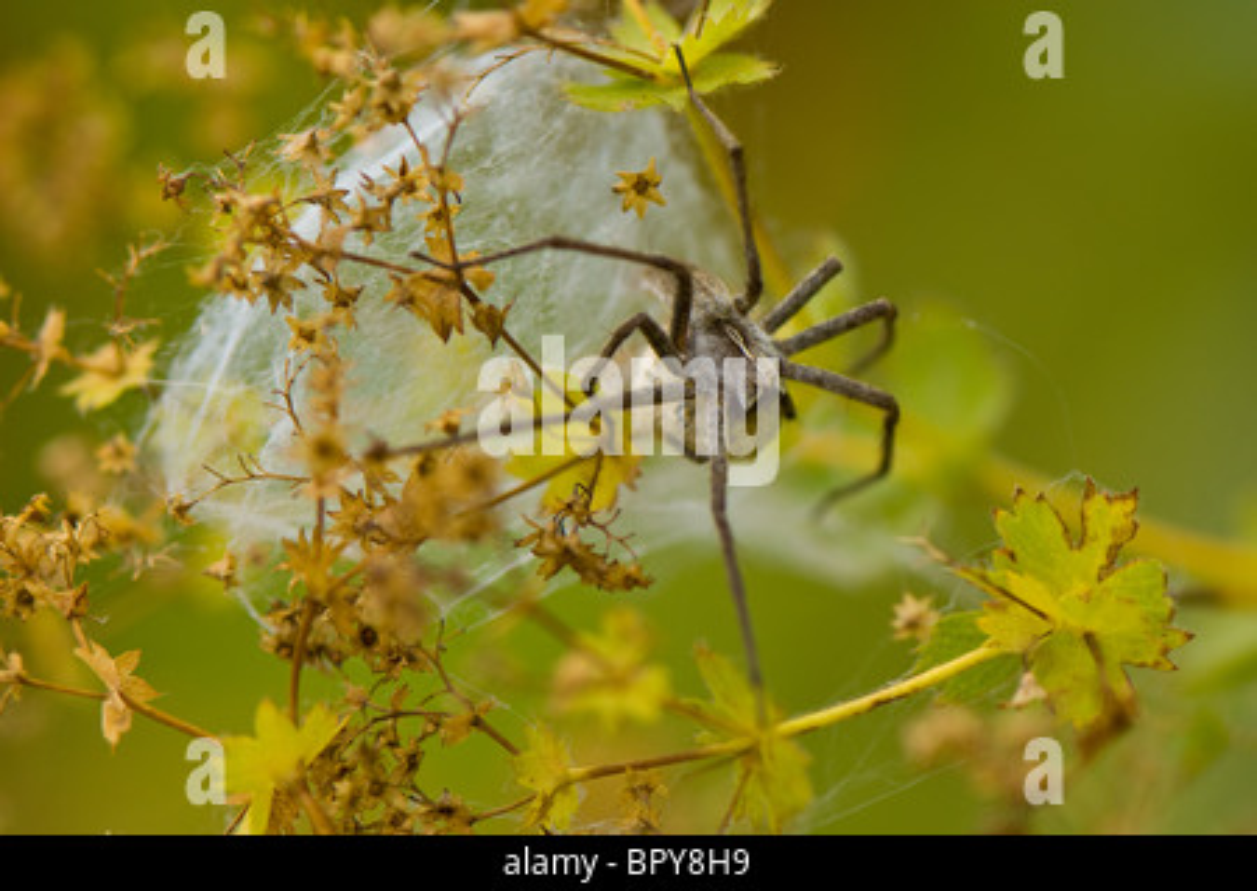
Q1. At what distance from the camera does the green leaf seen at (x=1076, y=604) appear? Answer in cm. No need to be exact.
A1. Around 12 centimetres.

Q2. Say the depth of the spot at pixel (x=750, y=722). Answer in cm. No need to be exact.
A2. Around 12 centimetres.

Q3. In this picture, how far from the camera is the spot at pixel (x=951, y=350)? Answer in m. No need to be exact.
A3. Around 0.18 metres.

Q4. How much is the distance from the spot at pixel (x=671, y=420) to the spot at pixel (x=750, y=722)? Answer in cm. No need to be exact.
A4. Around 3 centimetres.

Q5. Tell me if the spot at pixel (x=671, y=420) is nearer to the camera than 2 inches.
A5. No.

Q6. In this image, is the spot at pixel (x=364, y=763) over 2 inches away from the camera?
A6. Yes.

